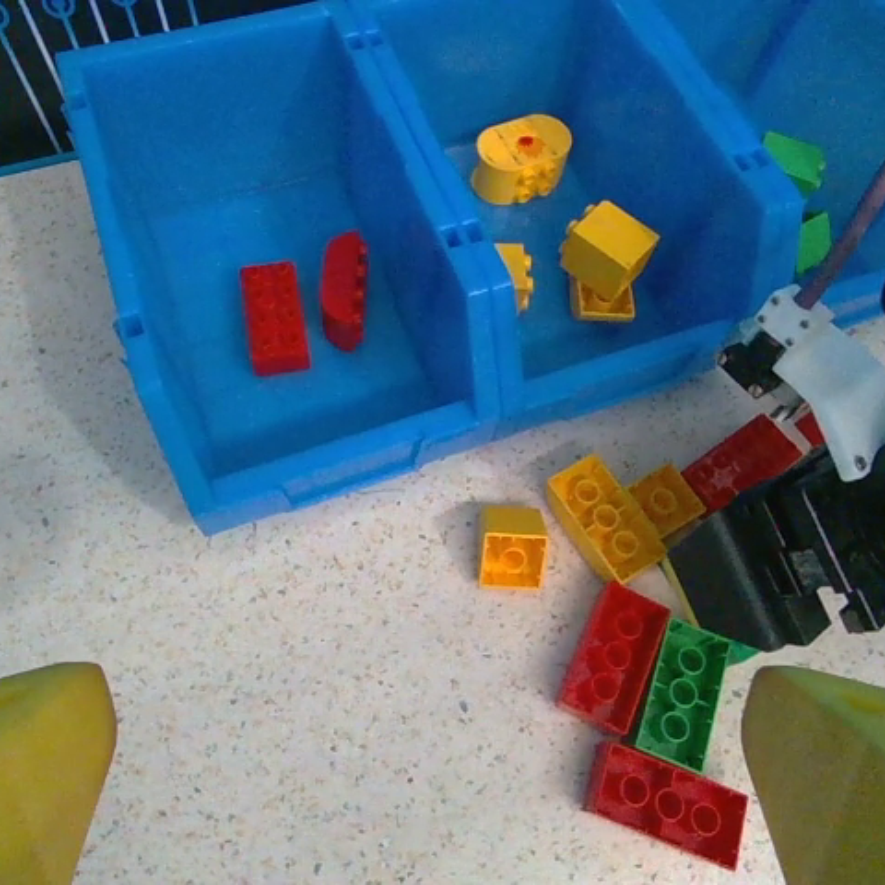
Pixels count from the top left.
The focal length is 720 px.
Q: How far forward, along the gripper's axis, is the yellow lego at column 522, row 152 from the tips of the jaws (cm)? A rough figure will do.
A: About 42 centimeters.
Q: Along the direction of approach, how far does the small yellow brick at column 515, row 542 lie ahead of the tips (cm)? A rough figure will do.
A: 23 centimeters in the pointing direction.
Q: Which way should you move, and how far in each direction, so you point directly at the yellow lego at column 522, row 152 (cm)? A rough figure will do.
A: 6 centimeters right and 3 centimeters up to line up with the yellow lego at column 522, row 152.
Q: Compute the lateral displacement of the small yellow brick at column 515, row 542 from the center of the fingertips. I need it in cm. A rough figure will do.
A: I'd say 4 centimeters right.
